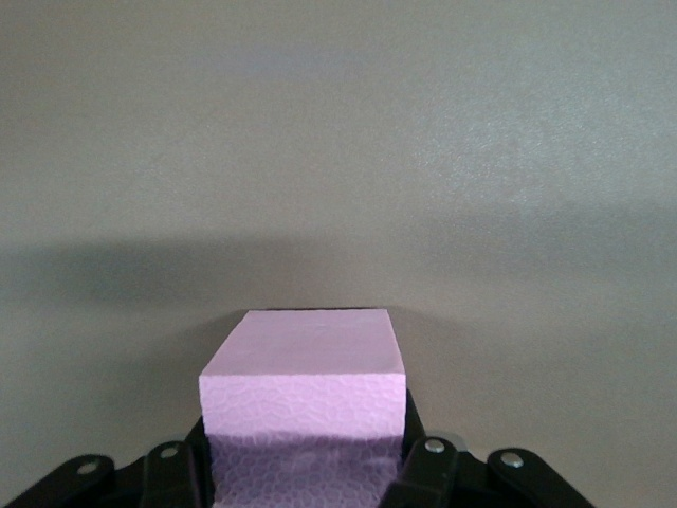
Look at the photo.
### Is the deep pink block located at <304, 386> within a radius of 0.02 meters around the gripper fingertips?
No

